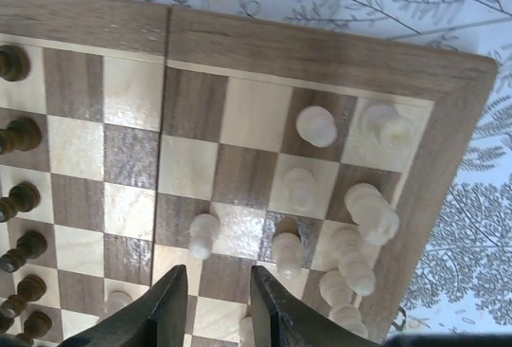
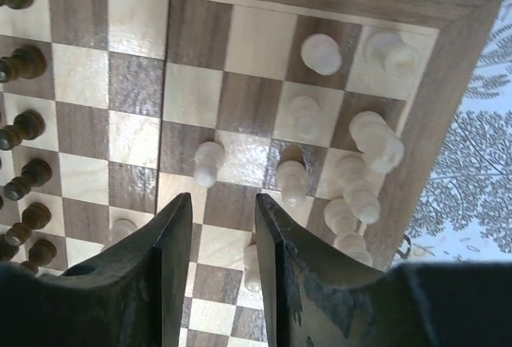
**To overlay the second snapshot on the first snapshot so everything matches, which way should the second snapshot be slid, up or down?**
down

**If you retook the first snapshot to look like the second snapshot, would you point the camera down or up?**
down

